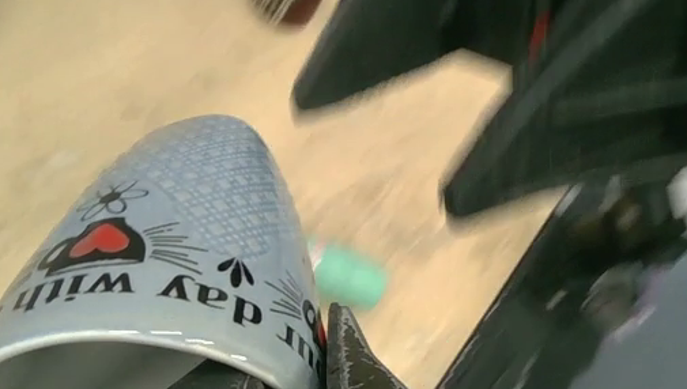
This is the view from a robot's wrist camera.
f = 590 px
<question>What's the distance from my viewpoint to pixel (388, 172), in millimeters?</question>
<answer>557 millimeters.</answer>
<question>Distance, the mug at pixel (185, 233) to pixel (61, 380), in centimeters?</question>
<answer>4.5 centimeters.</answer>
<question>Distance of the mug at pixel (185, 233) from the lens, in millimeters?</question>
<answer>109 millimeters.</answer>
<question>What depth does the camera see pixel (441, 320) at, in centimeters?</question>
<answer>52.4 centimeters.</answer>
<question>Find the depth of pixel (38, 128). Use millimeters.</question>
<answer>429 millimeters.</answer>
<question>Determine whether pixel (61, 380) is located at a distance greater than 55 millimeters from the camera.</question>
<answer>Yes.</answer>
